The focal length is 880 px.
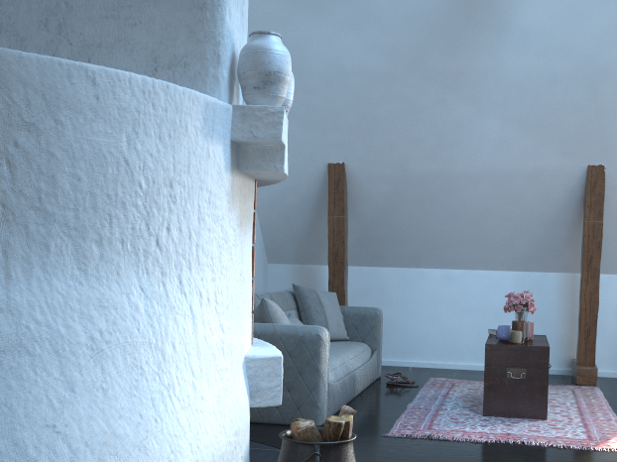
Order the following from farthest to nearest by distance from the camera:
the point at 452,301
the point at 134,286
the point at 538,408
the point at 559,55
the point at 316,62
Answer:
1. the point at 452,301
2. the point at 316,62
3. the point at 559,55
4. the point at 538,408
5. the point at 134,286

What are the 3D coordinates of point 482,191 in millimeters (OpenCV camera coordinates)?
(1525, -343, 7674)

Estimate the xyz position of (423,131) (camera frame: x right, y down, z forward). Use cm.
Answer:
(96, -83, 741)

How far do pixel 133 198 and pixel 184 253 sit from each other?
286 mm

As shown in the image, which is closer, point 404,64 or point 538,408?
point 538,408

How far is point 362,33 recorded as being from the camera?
696 centimetres

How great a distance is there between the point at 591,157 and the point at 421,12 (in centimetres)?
188

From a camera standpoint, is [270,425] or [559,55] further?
[559,55]

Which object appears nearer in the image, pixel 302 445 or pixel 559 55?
pixel 302 445

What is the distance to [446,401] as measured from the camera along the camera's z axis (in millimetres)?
6389

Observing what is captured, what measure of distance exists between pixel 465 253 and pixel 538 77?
6.28 ft

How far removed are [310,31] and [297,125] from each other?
90 centimetres

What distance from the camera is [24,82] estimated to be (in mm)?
2464

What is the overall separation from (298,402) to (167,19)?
2.78 meters

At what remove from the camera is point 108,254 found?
2631mm

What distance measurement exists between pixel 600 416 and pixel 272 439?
237 cm

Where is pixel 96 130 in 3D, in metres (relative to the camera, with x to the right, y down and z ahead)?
(-0.61, -0.29, 2.61)

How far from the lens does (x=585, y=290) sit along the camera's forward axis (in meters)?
7.41

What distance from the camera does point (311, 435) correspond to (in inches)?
139

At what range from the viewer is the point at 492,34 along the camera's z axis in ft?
22.1

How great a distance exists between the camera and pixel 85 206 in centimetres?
258

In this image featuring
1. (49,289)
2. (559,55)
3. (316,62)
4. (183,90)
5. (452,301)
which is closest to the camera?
(49,289)

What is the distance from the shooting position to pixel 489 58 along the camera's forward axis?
22.6 ft
